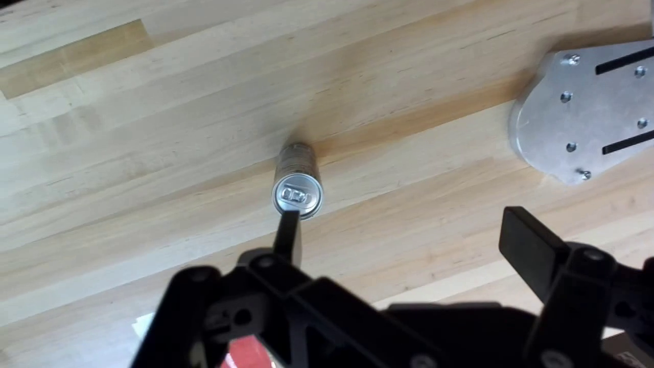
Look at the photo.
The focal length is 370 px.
What is the depth value of the point at 267,354 (millimetres)? Reply in plain English.
The point at 267,354 lies at roughly 597 mm from the camera.
Which of the point at 114,42 and the point at 639,181 is the camera farther from? Reply in plain English.
Looking at the point at 114,42 and the point at 639,181, the one further back is the point at 639,181.
Could you tell me how far apart the point at 547,50 and the point at 267,354 really are (millimetres)? Reply in plain English.
The point at 267,354 lies at a distance from the point at 547,50 of about 594 mm.
Calculate the distance from the point at 114,42 to the point at 127,21. (in millimetres) Reply in plain English.
The distance separating the point at 114,42 and the point at 127,21 is roughly 29 mm.
What's the camera's distance to the point at 127,21 (millimetres)? Reply in plain English.
The camera sees the point at 127,21 at a depth of 429 mm.
